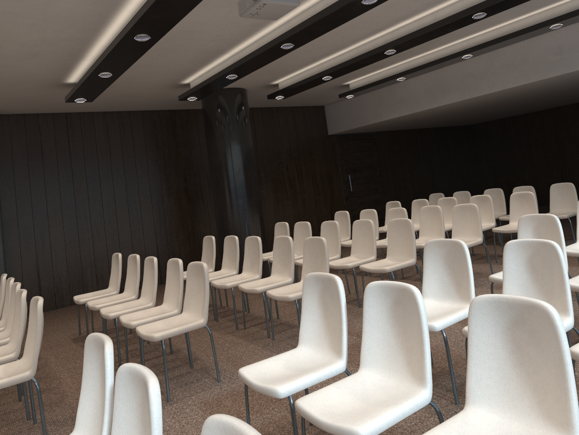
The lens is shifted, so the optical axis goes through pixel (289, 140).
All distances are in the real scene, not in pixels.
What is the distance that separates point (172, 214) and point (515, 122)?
955 cm

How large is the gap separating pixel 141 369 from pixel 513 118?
13.7 m

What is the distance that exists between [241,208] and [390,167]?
5589 mm

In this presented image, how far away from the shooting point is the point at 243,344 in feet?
15.4

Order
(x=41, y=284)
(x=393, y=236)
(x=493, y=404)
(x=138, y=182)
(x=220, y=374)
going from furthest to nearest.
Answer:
(x=138, y=182) > (x=41, y=284) > (x=393, y=236) > (x=220, y=374) > (x=493, y=404)

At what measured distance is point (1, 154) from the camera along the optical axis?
305 inches

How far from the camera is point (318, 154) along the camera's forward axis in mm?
11243

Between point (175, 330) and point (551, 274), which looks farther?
point (175, 330)

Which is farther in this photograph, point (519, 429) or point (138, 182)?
point (138, 182)

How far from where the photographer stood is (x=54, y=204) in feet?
26.4

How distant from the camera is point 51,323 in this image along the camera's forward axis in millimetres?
6823

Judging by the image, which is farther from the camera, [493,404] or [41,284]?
[41,284]

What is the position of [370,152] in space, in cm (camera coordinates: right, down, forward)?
(198, 28, 1219)

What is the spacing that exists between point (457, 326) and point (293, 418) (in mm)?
2508

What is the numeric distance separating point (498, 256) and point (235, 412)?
5191 millimetres

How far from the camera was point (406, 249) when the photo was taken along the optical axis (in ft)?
17.7

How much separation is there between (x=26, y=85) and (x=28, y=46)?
5.29ft

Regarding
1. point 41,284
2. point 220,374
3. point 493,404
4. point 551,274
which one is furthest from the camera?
point 41,284

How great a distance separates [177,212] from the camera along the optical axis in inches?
362

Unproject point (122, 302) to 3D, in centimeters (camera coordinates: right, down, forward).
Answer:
(-176, 171, 524)

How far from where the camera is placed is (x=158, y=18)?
4070 mm

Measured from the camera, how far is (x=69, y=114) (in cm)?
839

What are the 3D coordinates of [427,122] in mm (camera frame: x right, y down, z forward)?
(3246, -442, 11682)
